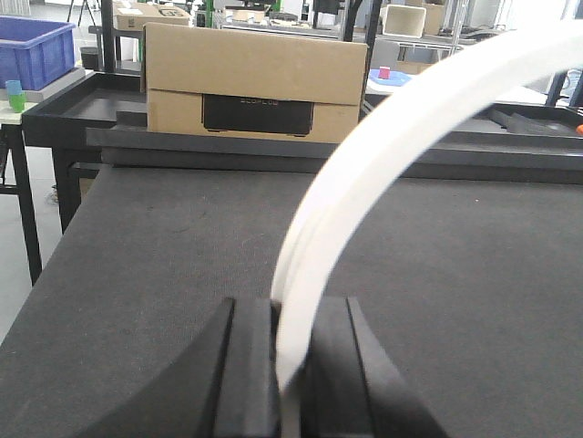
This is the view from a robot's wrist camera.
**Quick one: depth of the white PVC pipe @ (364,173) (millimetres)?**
The camera is 87 mm from the white PVC pipe @ (364,173).

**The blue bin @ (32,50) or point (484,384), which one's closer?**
The nearer one is point (484,384).

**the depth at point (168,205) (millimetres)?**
Maybe 828 mm.

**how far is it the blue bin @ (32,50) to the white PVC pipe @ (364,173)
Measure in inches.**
It's about 61.4 in.

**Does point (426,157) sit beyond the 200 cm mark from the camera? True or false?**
False.

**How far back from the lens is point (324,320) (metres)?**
Depth: 0.096 m.

